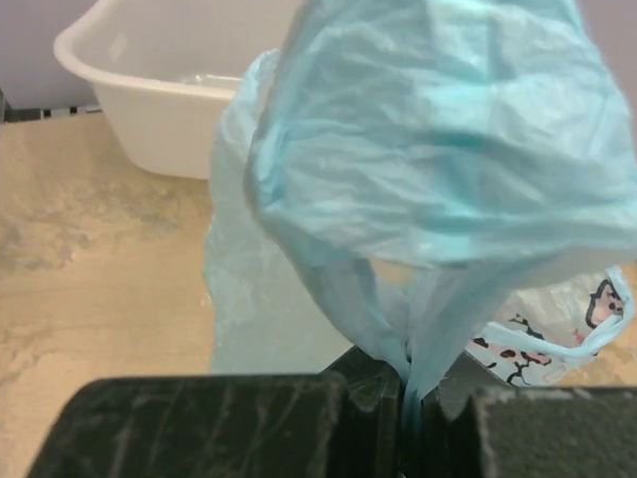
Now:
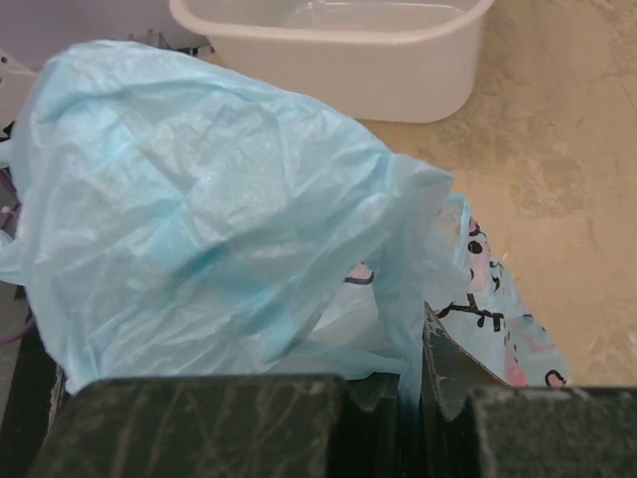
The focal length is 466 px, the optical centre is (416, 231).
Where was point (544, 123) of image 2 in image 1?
hidden
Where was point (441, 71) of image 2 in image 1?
hidden
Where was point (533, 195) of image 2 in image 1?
hidden
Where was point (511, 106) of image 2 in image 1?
hidden
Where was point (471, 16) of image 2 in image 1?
hidden
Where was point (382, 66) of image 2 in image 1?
hidden
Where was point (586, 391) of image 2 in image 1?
on the gripper
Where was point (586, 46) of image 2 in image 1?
hidden
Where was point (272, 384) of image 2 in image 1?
on the gripper
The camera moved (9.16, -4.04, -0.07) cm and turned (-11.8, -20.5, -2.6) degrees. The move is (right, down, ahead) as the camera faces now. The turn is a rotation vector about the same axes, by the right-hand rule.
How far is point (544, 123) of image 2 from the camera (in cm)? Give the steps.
Same point in image 1: hidden, so can't triangulate
Depth ≈ 53.8 cm
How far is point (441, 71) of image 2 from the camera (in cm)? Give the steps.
Same point in image 1: hidden, so can't triangulate
Depth ≈ 46.6 cm
